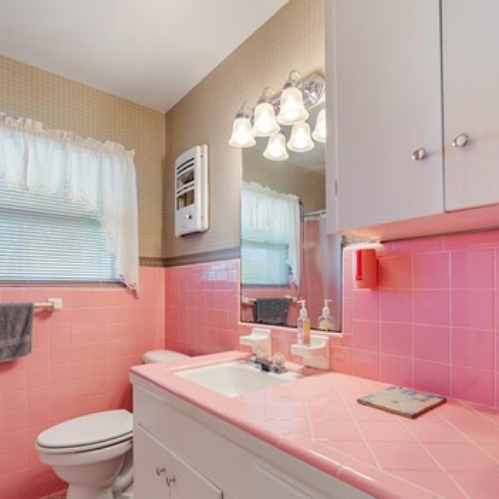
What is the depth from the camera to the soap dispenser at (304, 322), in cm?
135.2
